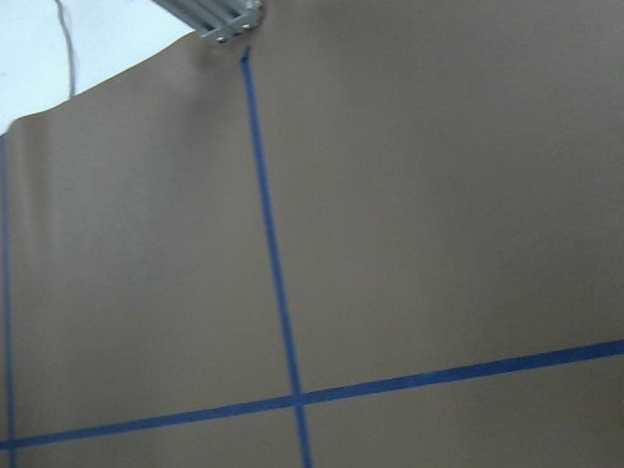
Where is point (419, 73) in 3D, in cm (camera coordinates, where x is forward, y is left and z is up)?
(49.8, -9.4, 14.0)

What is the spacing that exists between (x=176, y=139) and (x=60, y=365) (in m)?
0.290

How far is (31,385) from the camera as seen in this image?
69.1 cm

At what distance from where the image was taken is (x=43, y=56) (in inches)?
37.78

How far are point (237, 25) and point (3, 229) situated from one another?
0.420 metres

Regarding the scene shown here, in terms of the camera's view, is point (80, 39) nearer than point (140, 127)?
No

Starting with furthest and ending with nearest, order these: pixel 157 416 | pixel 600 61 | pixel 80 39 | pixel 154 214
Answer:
pixel 80 39
pixel 154 214
pixel 157 416
pixel 600 61

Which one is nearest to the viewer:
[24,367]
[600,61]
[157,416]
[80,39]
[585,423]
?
[585,423]

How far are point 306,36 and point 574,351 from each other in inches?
14.74

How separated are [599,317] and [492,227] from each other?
0.102 m

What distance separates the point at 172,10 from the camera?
0.556m

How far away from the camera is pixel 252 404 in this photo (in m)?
0.531

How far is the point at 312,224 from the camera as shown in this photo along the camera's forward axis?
0.529 metres

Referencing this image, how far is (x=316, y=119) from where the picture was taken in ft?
1.788

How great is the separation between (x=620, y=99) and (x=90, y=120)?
0.576 metres

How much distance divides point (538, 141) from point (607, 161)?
2.05 inches

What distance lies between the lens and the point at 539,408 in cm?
40.7

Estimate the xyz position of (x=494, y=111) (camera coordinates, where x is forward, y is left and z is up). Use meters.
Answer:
(0.459, -0.147, 0.099)

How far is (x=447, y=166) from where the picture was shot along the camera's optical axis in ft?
1.548

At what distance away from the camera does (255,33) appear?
0.596m

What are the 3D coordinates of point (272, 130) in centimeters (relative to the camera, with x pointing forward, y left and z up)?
(56.9, 3.8, 10.1)

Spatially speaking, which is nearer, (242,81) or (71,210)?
(242,81)
